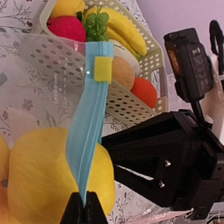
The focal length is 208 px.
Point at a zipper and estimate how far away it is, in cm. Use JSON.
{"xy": [88, 133], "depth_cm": 8.4}
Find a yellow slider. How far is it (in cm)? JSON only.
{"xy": [102, 68], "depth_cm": 9.8}
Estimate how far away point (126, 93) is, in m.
0.316
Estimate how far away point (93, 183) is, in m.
0.100
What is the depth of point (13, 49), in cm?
29.1
